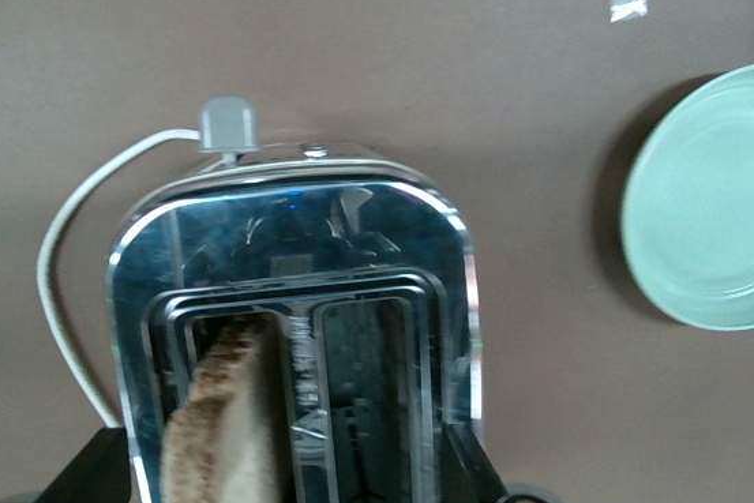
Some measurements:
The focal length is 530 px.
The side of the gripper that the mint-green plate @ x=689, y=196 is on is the right.
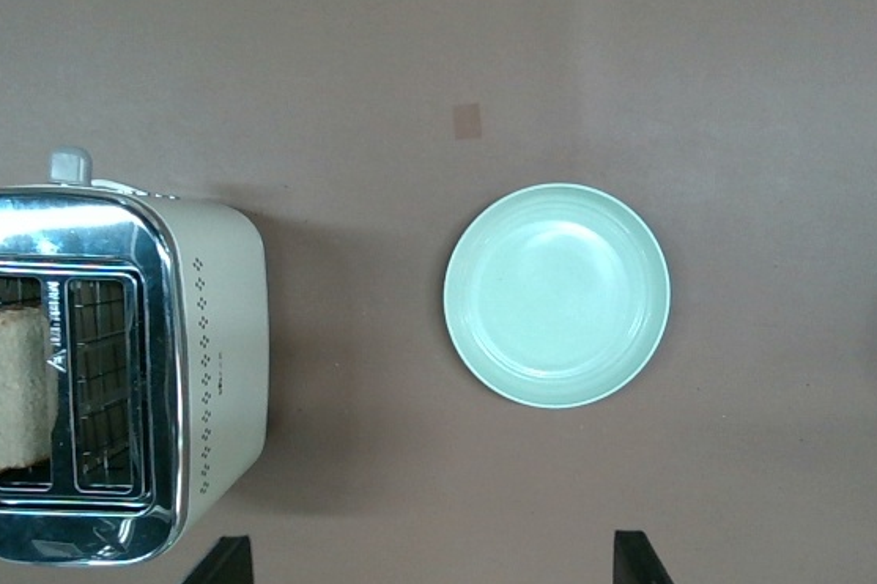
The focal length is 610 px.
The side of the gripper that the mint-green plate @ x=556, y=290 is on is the right.
